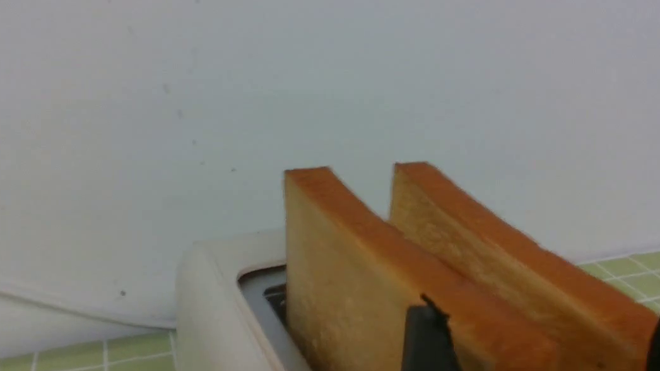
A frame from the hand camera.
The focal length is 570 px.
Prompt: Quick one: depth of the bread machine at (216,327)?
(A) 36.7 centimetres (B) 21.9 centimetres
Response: B

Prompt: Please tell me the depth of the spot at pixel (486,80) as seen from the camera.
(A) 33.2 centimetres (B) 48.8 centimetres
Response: B

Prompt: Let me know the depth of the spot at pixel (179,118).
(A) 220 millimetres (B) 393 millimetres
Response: B

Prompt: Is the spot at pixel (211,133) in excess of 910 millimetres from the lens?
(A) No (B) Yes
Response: A

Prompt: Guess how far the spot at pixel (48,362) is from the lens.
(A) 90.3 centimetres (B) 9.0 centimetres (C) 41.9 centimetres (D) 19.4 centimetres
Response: C

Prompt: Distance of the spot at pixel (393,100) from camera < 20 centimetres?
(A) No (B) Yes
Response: A

